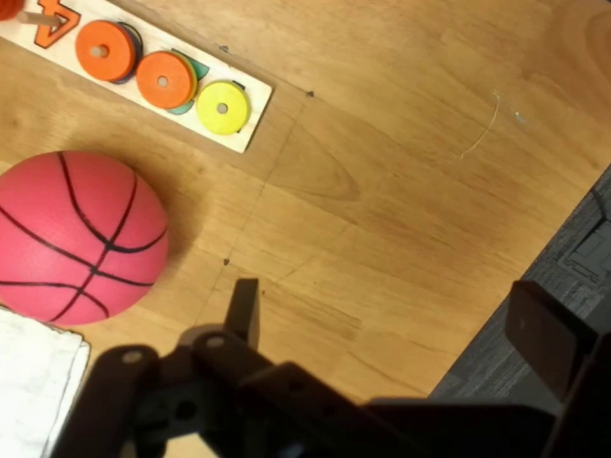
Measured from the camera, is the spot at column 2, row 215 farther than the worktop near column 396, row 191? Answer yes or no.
No.
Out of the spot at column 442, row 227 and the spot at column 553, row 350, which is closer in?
The spot at column 553, row 350.
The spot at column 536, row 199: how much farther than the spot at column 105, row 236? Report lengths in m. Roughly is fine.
0.10 m.
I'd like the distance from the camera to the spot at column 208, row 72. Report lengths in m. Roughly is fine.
0.32 m.
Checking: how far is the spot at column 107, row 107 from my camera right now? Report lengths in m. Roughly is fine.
0.34 m.
